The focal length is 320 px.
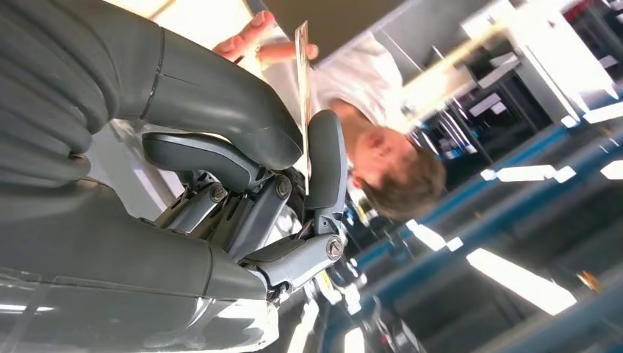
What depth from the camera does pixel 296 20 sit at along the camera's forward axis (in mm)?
284

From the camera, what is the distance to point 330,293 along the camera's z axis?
209.2cm

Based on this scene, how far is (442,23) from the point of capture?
2.467m

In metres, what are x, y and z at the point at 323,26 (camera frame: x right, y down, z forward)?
(0.011, -0.134, 0.276)

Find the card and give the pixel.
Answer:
(303, 88)

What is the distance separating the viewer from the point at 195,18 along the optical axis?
476mm

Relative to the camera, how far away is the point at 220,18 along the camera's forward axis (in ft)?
1.669

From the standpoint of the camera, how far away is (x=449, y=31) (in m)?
2.463

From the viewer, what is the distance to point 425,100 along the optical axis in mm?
2744

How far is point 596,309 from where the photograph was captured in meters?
1.808

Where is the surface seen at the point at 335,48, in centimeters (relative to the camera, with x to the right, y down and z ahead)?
(2.1, -11.2, 26.9)
